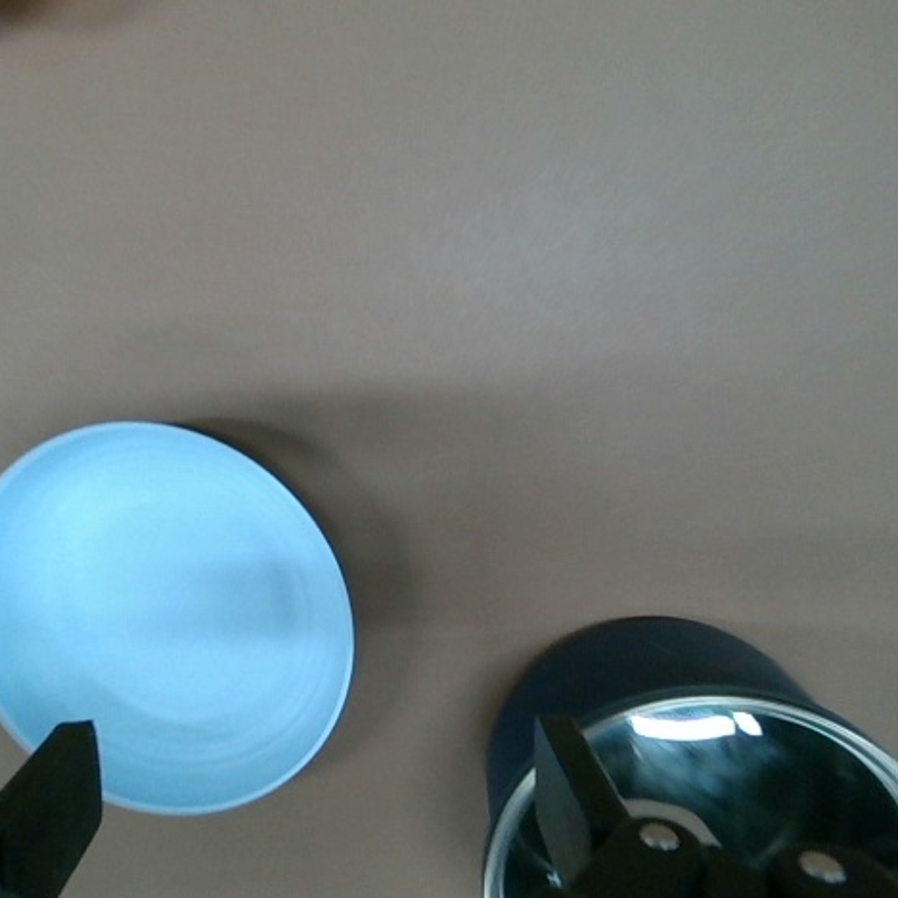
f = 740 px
[request] how far forward along the tool axis is the light blue plate @ column 152, row 592 relative to the finger tips
Measure in cm.
[reply] 20.6 cm
[request] The light blue plate @ column 152, row 592, relative to the gripper: left side or right side?
[reply] Left
